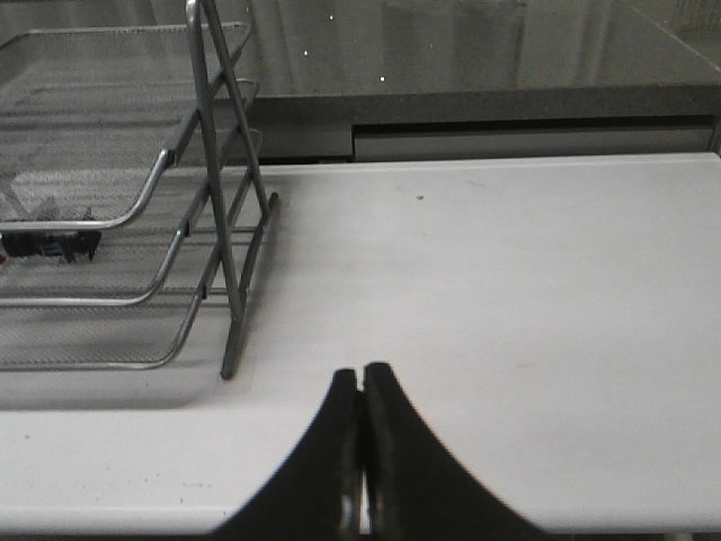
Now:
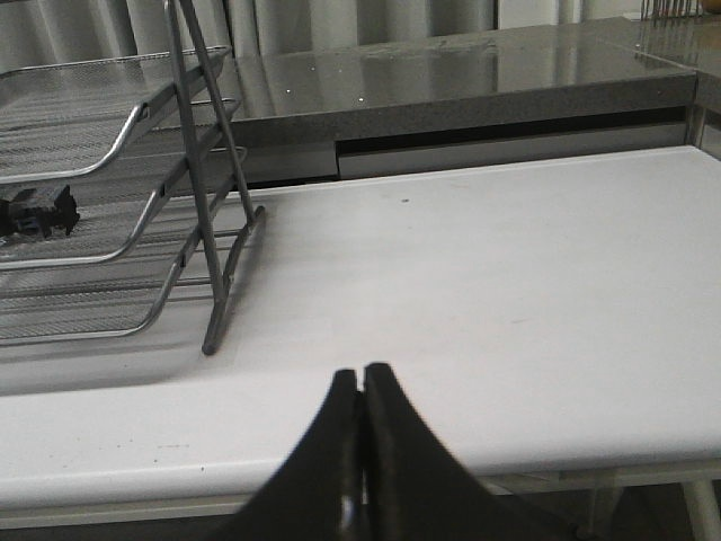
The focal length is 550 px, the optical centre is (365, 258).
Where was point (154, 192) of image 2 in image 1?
[178, 233]
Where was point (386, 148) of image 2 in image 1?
[404, 133]
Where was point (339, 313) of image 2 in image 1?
[352, 338]
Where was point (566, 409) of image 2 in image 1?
[562, 476]
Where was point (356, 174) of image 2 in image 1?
[372, 156]
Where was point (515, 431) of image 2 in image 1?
[513, 496]
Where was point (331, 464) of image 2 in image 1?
on the gripper
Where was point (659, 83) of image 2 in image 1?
[692, 91]
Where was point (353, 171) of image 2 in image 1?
[369, 153]
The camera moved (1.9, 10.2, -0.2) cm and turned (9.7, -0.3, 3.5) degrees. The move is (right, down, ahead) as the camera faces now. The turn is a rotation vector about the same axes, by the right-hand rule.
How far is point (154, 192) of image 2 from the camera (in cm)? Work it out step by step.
In image 1: (178, 233)
Lens distortion: small
Without the rotation = (178, 233) rotated by (-9.7, 0.3, -3.5) degrees = (181, 338)
Shift in y = 338 − 192 = 146 px
Pixels from centre = 338 − 258 = 80 px
Depth = (focal length × move down − pixels from centre × move ahead) / shift = (550 × 10.2 − 80 × (-0.2)) / 146 = (5610 − (-16)) / 146 = 5626 / 146 = 38.5 cm
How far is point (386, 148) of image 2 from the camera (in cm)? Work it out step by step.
In image 1: (404, 133)
Lens distortion: small
Without the rotation = (404, 133) rotated by (-9.7, 0.3, -3.5) degrees = (401, 226)
Shift in y = 226 − 148 = 78 px
Pixels from centre = 226 − 258 = -32 px
Depth = (focal length × move down − pixels from centre × move ahead) / shift = (550 × 10.2 − (-32) × (-0.2)) / 78 = (5610 − 6.4) / 78 = 5603.6 / 78 = 71.8 cm
